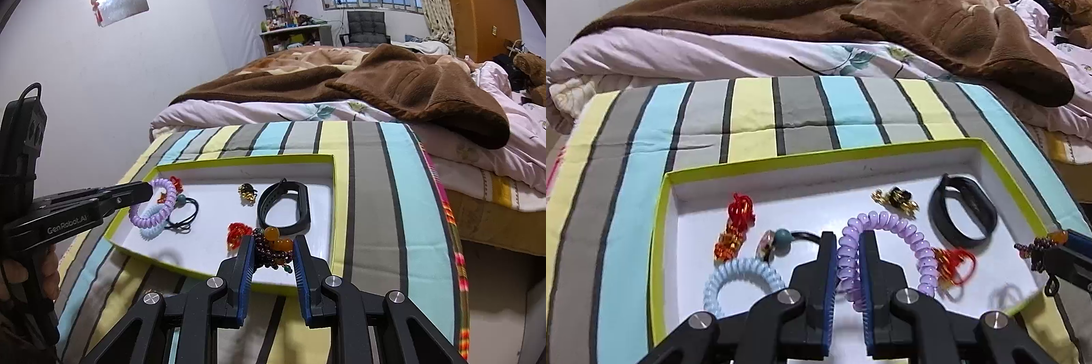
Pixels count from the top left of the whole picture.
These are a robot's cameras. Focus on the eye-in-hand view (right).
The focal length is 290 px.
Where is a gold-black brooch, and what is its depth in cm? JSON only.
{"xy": [896, 201], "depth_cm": 22.3}
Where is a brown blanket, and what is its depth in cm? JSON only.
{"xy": [804, 6], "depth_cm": 60.5}
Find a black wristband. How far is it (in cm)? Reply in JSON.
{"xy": [963, 213], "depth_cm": 23.6}
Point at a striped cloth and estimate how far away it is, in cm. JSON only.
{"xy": [757, 110], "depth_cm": 28.0}
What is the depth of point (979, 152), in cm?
26.4
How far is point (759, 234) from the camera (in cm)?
19.6
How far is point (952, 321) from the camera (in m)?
0.070
